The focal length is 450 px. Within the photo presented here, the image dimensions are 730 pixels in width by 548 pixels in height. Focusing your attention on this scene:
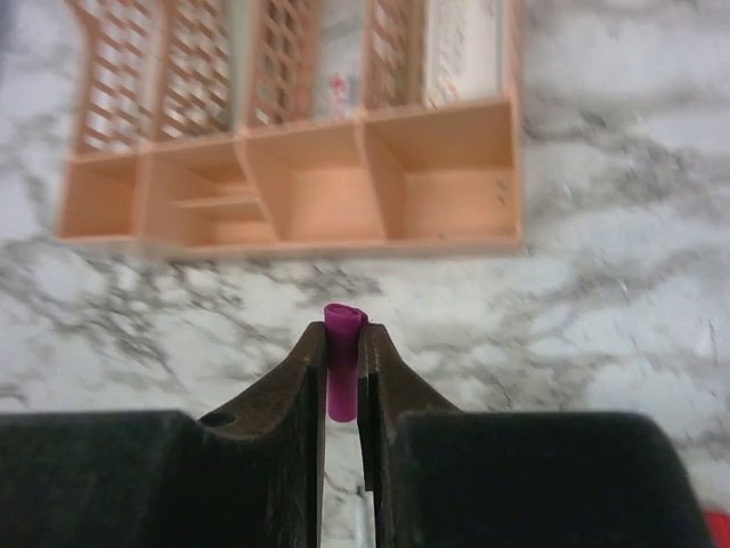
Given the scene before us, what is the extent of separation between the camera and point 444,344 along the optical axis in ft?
0.992

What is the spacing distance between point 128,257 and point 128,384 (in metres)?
0.117

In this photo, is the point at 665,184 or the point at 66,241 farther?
the point at 66,241

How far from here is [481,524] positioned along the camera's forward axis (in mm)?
30

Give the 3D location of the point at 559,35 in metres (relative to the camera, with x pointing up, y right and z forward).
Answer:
(0.164, 0.132, 0.304)

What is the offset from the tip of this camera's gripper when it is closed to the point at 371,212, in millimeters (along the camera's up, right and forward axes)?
(61, 10, 158)

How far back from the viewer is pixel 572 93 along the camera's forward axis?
0.295m

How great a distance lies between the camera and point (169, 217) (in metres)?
0.325

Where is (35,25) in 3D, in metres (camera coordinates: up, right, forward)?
(0.304, -0.402, 0.539)

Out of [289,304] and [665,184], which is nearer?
[665,184]

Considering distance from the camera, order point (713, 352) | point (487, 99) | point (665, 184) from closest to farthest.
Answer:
point (487, 99)
point (713, 352)
point (665, 184)

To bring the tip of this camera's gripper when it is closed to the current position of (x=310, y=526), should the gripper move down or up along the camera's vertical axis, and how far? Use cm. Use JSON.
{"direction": "down", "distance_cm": 3.4}

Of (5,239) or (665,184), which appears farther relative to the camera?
(5,239)

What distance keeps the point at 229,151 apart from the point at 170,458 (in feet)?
0.960

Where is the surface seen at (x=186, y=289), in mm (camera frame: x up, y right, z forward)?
(-12, -158, 391)

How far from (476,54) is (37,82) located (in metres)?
0.524

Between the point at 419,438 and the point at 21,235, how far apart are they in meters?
0.598

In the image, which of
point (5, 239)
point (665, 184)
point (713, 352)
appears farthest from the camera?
point (5, 239)

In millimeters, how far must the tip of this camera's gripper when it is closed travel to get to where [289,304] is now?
209

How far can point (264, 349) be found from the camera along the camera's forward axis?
1.160 ft

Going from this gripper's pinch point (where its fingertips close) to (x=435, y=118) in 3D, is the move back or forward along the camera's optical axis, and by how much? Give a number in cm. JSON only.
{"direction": "forward", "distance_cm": 9.3}

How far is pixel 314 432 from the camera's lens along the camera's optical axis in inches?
3.93

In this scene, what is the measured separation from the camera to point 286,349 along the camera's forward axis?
346 mm

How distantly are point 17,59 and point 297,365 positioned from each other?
26.21 inches

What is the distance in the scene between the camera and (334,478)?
31.7 cm

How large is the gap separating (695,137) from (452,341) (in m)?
0.191

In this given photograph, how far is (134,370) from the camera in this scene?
1.315 feet
